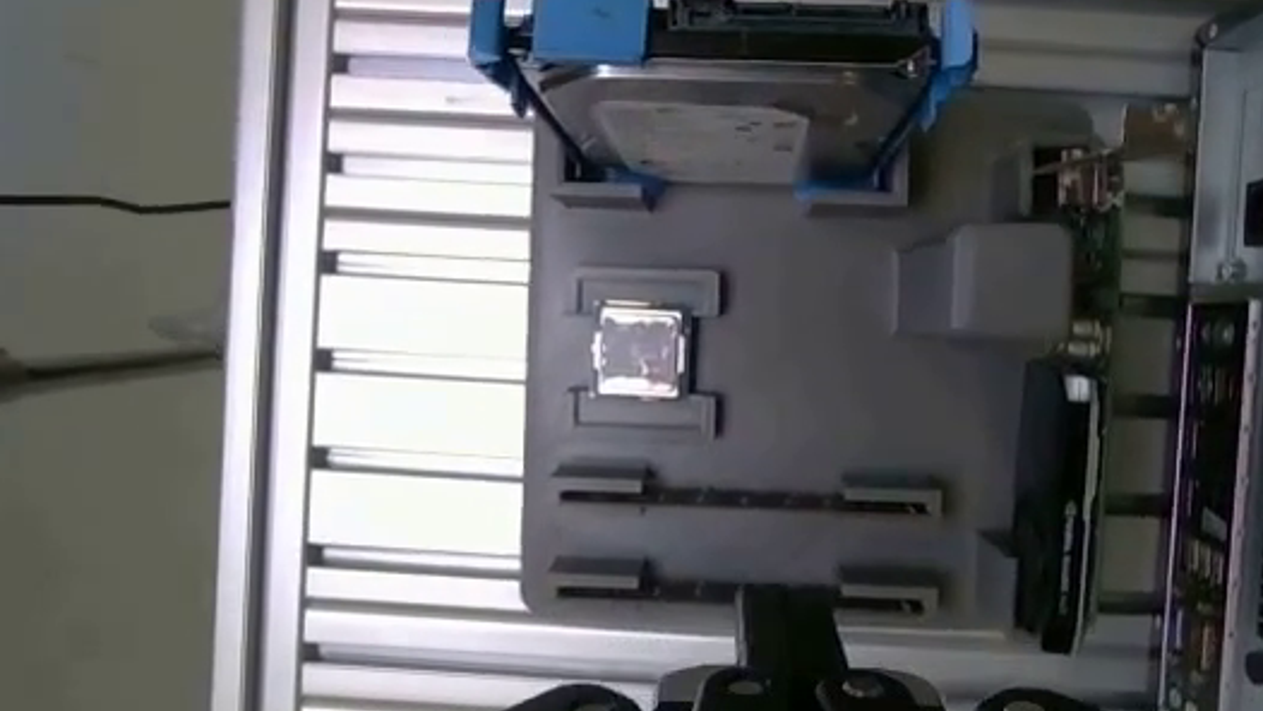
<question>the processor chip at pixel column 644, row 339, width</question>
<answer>To grasp the processor chip at pixel column 644, row 339, the gripper must open about 3.5 cm.</answer>
